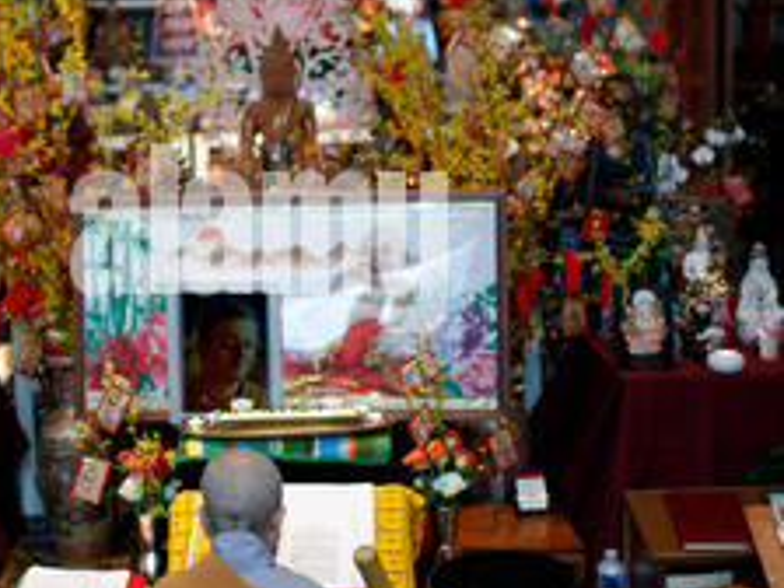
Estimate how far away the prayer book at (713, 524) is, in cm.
461.7
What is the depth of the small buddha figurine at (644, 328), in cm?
509.8
